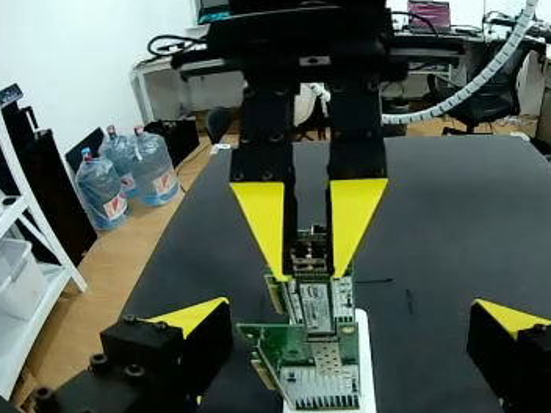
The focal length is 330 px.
Query: In this image, which is closer: the point at (221, 11) or the point at (511, 72)?
Result: The point at (511, 72)
Query: From the camera's viewpoint, is the point at (543, 344) closer in than the point at (105, 169)? Answer yes or no.
Result: Yes
Query: Looking at this photo, what's the depth of the point at (410, 404)?
Result: 0.8 ft
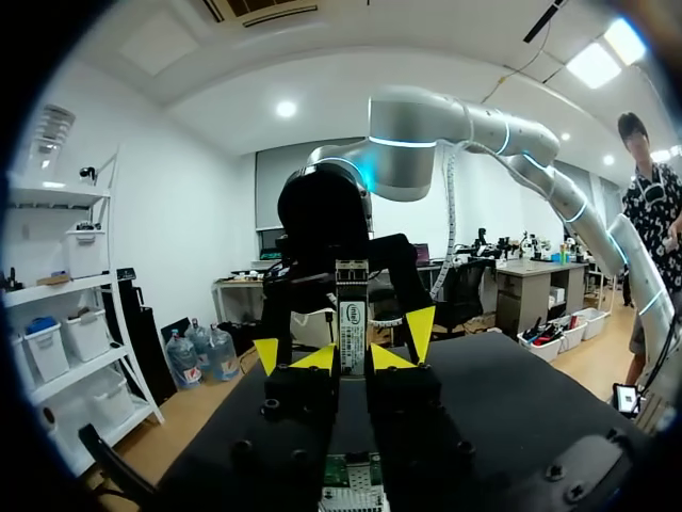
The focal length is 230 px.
Query: In this image, which is closer: the point at (234, 427) or the point at (439, 213)?
Result: The point at (234, 427)
Query: From the camera's viewpoint, is the point at (427, 235) closer in than the point at (451, 397)? Answer yes or no.
Result: No
Query: Looking at this photo, what's the depth of the point at (268, 236)?
Result: 10.7 ft
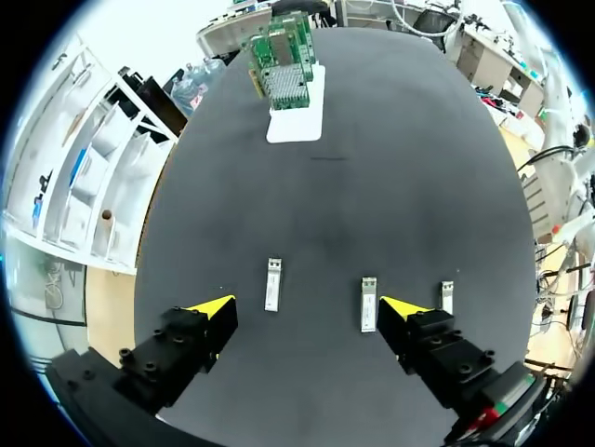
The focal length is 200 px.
Query: In this image, which is closer: the point at (400, 370) or the point at (154, 122)?
Result: The point at (400, 370)
Query: From the camera's viewpoint, is the point at (232, 330) closer in than the point at (389, 269)? Answer yes or no.
Result: Yes
Query: Looking at this photo, what's the depth of the point at (358, 321)?
Result: 0.6 ft
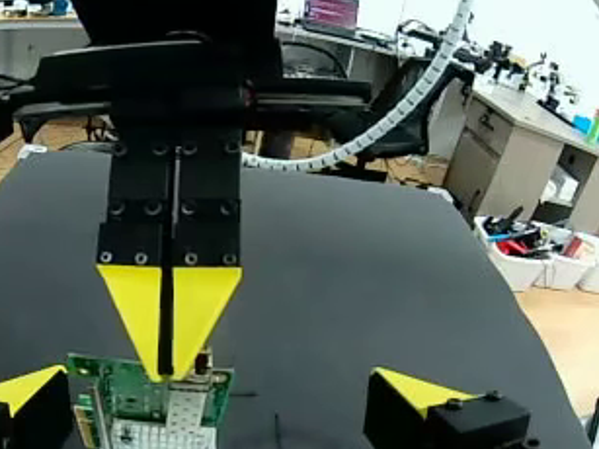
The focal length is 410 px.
Query: In this image, which is closer: the point at (2, 71) or the point at (242, 77)?
Result: The point at (242, 77)
Query: From the camera's viewpoint, is the point at (211, 215) closer in than the point at (469, 211)? Answer yes or no.
Result: Yes
Query: Looking at this photo, what's the depth of the point at (281, 325)?
Result: 1.2 ft
